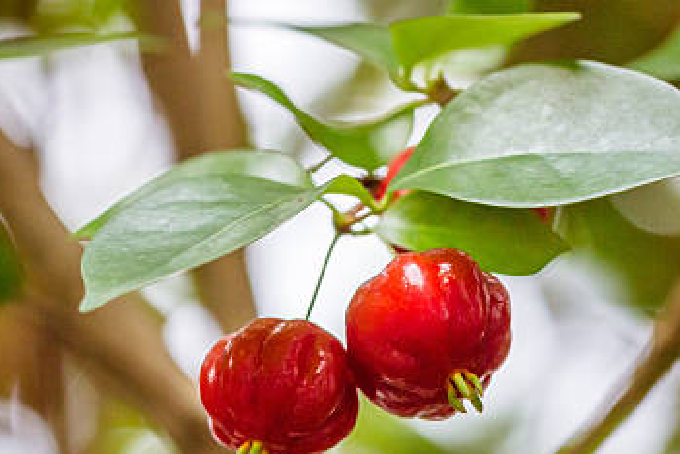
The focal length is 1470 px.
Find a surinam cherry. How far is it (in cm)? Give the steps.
Location: (429, 334)
Opposite edges: (378, 406), (477, 264)
Apparent size = √((477 − 378)² + (406 − 264)²) = 173 px
Real size ≈ 2.4 cm
Depth = focal length × real size ÷ apparent size = 1470 × 2.4 ÷ 173 = 20.4 cm
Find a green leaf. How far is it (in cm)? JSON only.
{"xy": [566, 136], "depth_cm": 18.7}
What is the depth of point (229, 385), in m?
0.21
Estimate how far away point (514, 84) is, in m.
0.20
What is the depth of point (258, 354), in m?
0.21
